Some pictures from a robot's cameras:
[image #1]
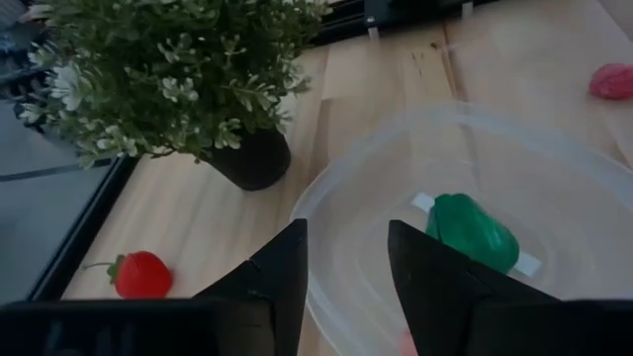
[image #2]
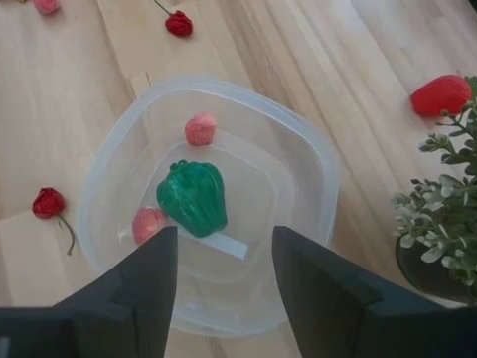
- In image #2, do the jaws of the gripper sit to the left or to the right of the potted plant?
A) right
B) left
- B) left
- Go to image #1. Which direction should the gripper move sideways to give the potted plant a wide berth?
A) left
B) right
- B) right
